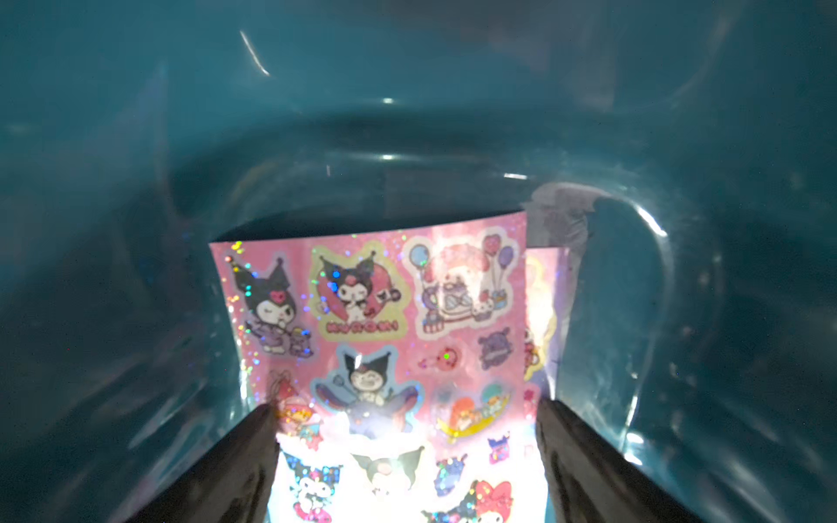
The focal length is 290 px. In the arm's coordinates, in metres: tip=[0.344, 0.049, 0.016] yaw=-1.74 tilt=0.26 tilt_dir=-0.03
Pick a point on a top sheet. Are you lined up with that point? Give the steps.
Top sheet: pixel (372, 293)
Where the gripper would land: (410, 418)
Error right in the picture ≈ -0.010 m
Error up in the picture ≈ 0.042 m
Picture right, in the arm's axes = (cos(yaw), sin(yaw)) = (cos(-1.74), sin(-1.74)) = (-0.168, -0.986)
Picture up, in the arm's axes = (-sin(yaw), cos(yaw)) = (0.986, -0.168)
Move = error right × picture right + error up × picture up = -0.010 × (-0.168, -0.986) + 0.042 × (0.986, -0.168) = (0.043, 0.003) m
Goal = tip + move = (0.344, 0.049) + (0.043, 0.003) = (0.387, 0.052) m
Length of the move = √(0.043² + 0.003²) = 0.043 m
Lined up (within 0.02 m)? 0.043 ≥ 0.02, so no
